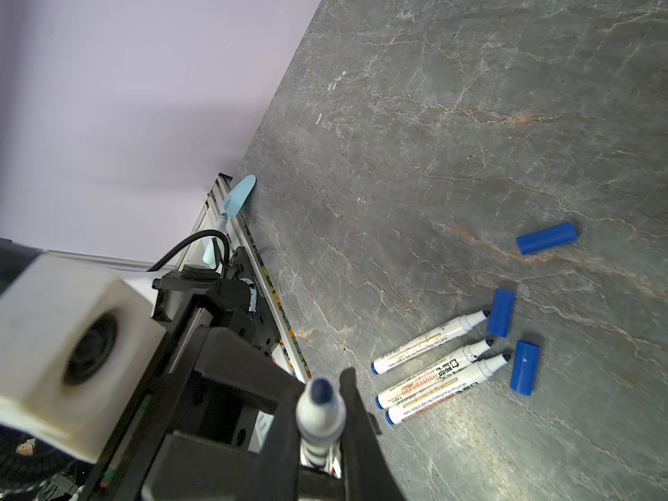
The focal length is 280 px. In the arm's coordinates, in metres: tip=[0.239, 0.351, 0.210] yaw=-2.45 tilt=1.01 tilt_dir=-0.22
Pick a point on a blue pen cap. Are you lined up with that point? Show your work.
Blue pen cap: at (562, 234)
Going straight down, the gripper lands at: (481, 354)
Error right in the image: about 0.065 m
Error up in the image: about 0.080 m
Image right, in the arm's axes = (cos(yaw), sin(yaw)) = (cos(-2.45), sin(-2.45)) = (-0.770, -0.638)
Image up, in the arm's axes = (-sin(yaw), cos(yaw)) = (0.638, -0.770)
Move = error right * image right + error up * image up = 0.065 * (-0.770, -0.638) + 0.080 * (0.638, -0.770) = (0.001, -0.103) m
Target = tip + move = (0.239, 0.351) + (0.001, -0.103) = (0.240, 0.248) m
Distance to move = sqrt(0.001^2 + (-0.103)^2) = 0.103 m
Lined up (within 0.02 m)? 0.103 >= 0.02, so no
